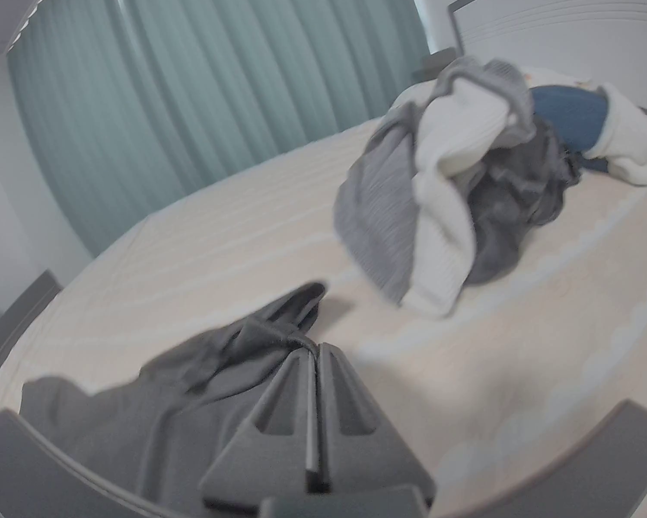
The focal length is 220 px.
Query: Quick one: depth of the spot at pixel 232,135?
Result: Roughly 119.6 cm from the viewpoint.
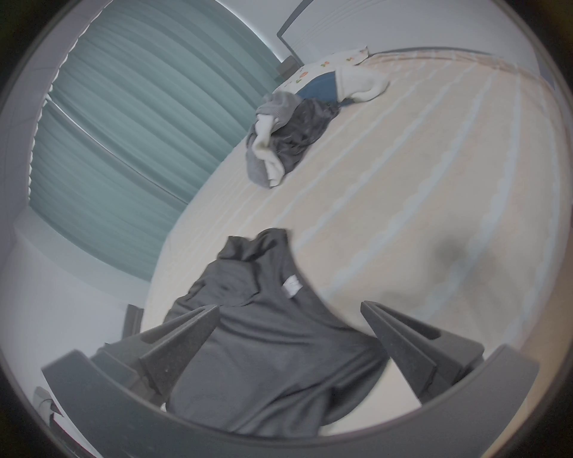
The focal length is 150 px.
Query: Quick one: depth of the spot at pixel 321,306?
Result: Roughly 14.7 cm from the viewpoint.
